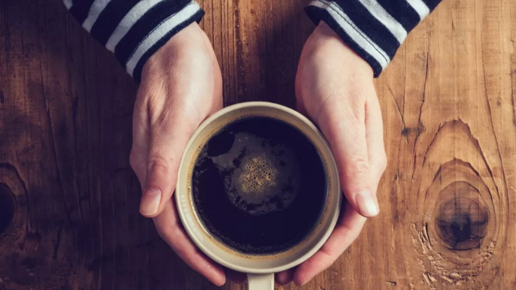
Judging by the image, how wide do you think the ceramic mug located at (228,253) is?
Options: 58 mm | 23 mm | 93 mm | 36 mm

93 mm

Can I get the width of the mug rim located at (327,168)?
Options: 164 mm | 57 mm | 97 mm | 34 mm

97 mm

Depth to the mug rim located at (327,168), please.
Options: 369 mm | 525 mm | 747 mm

369 mm

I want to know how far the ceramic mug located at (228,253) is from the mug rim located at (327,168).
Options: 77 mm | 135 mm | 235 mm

77 mm

